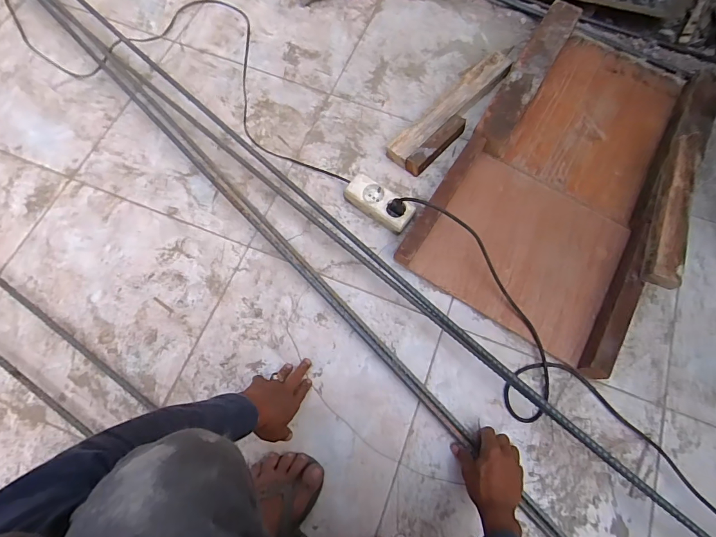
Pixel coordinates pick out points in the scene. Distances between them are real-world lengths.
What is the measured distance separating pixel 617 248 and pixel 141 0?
4.039 ft

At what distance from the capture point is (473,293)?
0.712 meters

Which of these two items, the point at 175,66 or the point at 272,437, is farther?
the point at 175,66

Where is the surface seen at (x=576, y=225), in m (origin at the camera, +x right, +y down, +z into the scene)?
(0.436, -0.087, 0.769)

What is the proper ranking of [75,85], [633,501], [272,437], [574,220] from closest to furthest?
1. [272,437]
2. [633,501]
3. [574,220]
4. [75,85]

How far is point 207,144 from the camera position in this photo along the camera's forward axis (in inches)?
32.72

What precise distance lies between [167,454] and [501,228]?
0.670 meters

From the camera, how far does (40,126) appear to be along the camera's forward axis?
85.7 centimetres

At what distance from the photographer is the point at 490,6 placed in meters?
0.985

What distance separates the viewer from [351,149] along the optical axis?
84.0 cm

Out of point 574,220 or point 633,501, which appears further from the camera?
point 574,220

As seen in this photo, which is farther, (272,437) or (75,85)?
(75,85)

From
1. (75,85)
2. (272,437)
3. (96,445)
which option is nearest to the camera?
(96,445)

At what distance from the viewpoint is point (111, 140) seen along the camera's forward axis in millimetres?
848

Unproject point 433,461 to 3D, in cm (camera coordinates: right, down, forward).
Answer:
(12.5, 31.6, 64.9)

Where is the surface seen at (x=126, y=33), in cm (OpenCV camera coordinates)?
(-54.6, -55.9, 92.9)

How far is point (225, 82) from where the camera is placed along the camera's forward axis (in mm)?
890

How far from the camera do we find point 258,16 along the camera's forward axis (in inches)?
37.59

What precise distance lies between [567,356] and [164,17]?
3.856 feet

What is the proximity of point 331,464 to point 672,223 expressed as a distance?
72.8 centimetres

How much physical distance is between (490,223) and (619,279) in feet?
0.824

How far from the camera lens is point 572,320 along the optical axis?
69.6 centimetres

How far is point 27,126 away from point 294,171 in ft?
1.943
